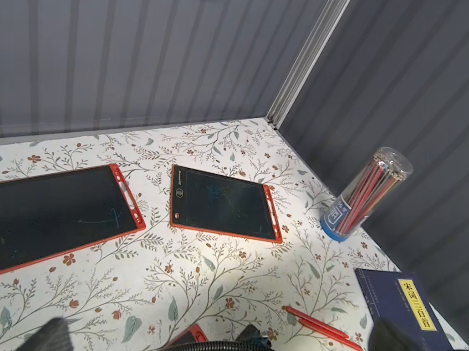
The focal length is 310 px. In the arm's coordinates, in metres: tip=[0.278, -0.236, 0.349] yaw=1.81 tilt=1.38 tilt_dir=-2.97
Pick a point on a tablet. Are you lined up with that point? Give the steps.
Tablet: at (49, 215)
Where the gripper would land if lowered straight down: below the picture
Offset right in the picture ≈ -0.155 m
Offset up in the picture ≈ 0.267 m
Picture right, in the arm's axes = (cos(yaw), sin(yaw)) = (cos(1.81), sin(1.81)) = (-0.237, 0.972)
Picture up, in the arm's axes = (-sin(yaw), cos(yaw)) = (-0.972, -0.237)
Move = offset right * picture right + offset up * picture up = -0.155 * (-0.237, 0.972) + 0.267 * (-0.972, -0.237) = (-0.223, -0.214) m
New position = tip + move = (0.278, -0.236) + (-0.223, -0.214) = (0.055, -0.450) m
Length of the move = sqrt((-0.223)^2 + (-0.214)^2) = 0.309 m
Lined up (within 0.02 m)? 0.309 >= 0.02, so no
